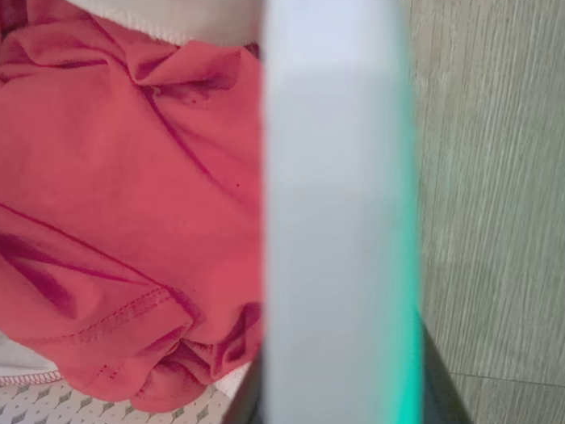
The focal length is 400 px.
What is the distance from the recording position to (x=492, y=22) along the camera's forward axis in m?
0.160

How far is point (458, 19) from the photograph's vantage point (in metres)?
0.164

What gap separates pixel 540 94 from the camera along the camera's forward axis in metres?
0.167

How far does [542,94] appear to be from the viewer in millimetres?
167

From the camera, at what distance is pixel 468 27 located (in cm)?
16.4
